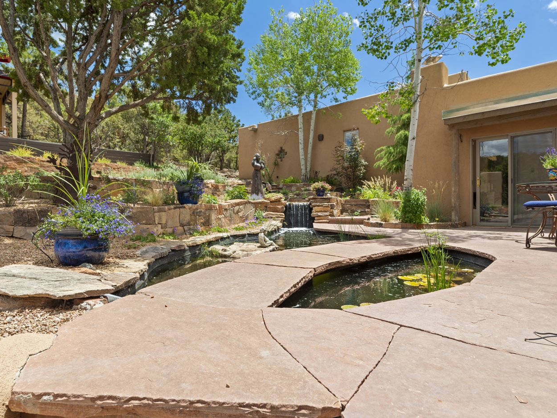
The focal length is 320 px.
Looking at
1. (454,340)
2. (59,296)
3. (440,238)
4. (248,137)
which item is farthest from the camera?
(248,137)

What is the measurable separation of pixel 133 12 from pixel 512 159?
8.58 m

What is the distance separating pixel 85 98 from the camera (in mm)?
6605

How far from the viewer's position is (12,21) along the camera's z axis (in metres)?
5.58

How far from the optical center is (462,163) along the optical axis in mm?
7833

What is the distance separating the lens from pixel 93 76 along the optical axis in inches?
294

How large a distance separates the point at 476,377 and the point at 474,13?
7.93 metres

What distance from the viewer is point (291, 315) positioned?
173 centimetres

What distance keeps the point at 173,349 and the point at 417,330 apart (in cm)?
112

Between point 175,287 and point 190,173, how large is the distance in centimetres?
426

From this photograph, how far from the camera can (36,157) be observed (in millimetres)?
9079

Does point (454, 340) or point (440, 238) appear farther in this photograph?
point (440, 238)

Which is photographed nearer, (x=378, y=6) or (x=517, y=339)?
(x=517, y=339)

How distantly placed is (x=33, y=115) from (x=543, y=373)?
25928 millimetres

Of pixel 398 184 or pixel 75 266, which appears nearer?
pixel 75 266

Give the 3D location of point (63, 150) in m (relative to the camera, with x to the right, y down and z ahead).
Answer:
(-3.99, -1.09, 5.87)

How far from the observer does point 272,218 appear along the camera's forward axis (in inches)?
341

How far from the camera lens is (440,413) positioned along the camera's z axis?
0.92 metres

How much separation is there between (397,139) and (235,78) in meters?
5.24

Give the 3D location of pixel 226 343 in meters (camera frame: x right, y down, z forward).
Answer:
(-0.22, 0.57, 1.35)

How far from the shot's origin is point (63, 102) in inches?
250

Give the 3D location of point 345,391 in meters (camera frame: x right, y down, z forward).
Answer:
(0.21, 0.58, 1.02)

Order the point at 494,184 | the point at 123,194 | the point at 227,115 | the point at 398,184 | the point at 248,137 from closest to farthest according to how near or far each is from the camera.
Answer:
the point at 123,194 → the point at 494,184 → the point at 398,184 → the point at 248,137 → the point at 227,115
